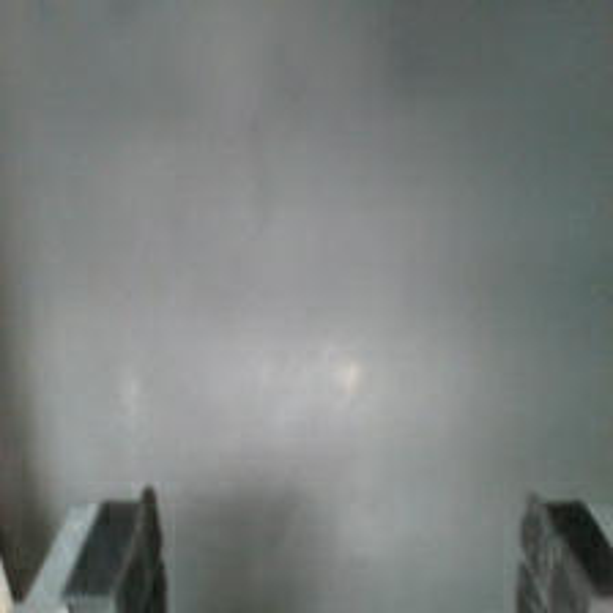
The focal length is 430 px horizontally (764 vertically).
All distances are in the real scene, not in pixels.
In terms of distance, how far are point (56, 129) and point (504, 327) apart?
128mm

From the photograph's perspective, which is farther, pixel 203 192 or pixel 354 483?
pixel 354 483

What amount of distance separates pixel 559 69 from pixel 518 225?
0.082ft

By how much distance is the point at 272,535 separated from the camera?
0.15 m

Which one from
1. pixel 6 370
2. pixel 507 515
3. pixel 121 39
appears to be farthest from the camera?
pixel 507 515

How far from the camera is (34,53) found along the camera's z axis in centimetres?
10.3

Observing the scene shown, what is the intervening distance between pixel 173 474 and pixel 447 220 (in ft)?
0.31

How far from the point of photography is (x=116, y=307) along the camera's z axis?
0.401 feet

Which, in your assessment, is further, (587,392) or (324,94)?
(587,392)

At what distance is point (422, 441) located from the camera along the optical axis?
0.14 m

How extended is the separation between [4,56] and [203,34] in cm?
4.8

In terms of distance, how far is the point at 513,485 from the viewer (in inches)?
5.90

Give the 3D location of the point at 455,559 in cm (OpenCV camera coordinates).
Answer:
(5.2, 5.3, 15.7)

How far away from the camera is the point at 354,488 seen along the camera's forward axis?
0.15 m

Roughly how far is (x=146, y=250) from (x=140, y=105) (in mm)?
22

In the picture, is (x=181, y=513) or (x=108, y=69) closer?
(x=108, y=69)

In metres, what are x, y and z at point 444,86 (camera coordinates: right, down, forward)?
(0.034, -0.031, 0.112)

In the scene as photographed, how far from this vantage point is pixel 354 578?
156mm

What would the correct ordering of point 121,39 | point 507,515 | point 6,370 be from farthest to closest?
1. point 507,515
2. point 6,370
3. point 121,39

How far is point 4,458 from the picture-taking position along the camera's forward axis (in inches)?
5.24

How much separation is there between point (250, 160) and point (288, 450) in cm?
5.5

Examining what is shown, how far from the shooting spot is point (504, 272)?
5.03 inches

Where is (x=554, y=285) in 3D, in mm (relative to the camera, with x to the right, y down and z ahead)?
(73, -3, 130)
